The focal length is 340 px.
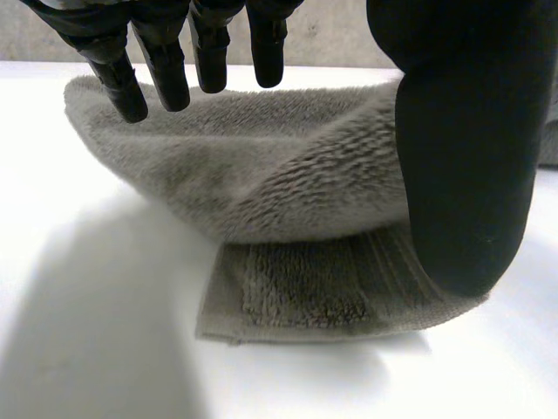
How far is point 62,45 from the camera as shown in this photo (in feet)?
1.879

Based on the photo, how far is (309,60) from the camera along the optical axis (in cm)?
75.8

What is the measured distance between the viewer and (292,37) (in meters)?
0.717

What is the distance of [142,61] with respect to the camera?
2.062ft

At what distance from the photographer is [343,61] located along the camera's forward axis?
0.790 metres
